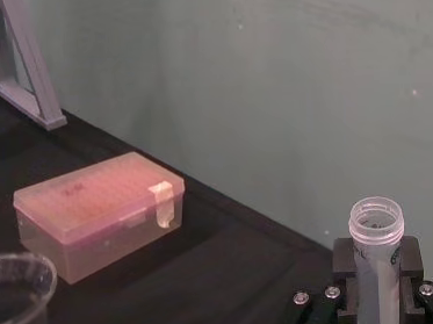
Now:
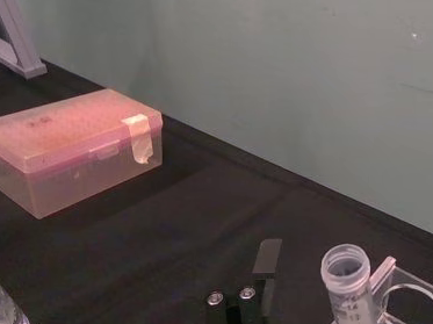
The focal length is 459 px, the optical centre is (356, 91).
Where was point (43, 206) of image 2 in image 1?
[75, 272]
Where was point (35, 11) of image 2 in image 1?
[42, 44]
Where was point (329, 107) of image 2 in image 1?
[329, 154]
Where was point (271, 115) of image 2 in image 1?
[272, 158]
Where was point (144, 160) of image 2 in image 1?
[166, 224]
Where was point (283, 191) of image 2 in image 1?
[294, 255]
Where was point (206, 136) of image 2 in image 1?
[220, 196]
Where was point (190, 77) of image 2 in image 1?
[194, 117]
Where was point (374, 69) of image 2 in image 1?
[374, 120]
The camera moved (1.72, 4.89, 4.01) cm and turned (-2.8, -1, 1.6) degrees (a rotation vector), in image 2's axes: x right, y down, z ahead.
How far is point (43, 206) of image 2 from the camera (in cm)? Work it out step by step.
In image 1: (75, 272)
Lens distortion: small
Corrected for the turn = (75, 272) rotated by (2.8, 1, -1.6) degrees = (96, 252)
Disparity in x = 96 − 43 = 53 px
Pixels from centre = 96 − 356 = -260 px
Depth = (focal length × move right − pixels from centre × move ahead) ÷ disparity = (459 × 1.72 − (-260) × 4.01) ÷ 53 = (789.48 − (-1042.6)) ÷ 53 = 1832.08 ÷ 53 = 34.6 cm
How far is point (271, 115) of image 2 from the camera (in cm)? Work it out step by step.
In image 1: (272, 158)
Lens distortion: small
Corrected for the turn = (272, 158) rotated by (2.8, 1, -1.6) degrees = (282, 137)
Disparity in y = 137 − 115 = 22 px
Pixels from centre = 137 − 91 = 46 px
Depth = (focal length × move down − pixels from centre × move ahead) ÷ disparity = (459 × 4.89 − 46 × 4.01) ÷ 22 = (2244.51 − 184.46) ÷ 22 = 2060.05 ÷ 22 = 93.6 cm
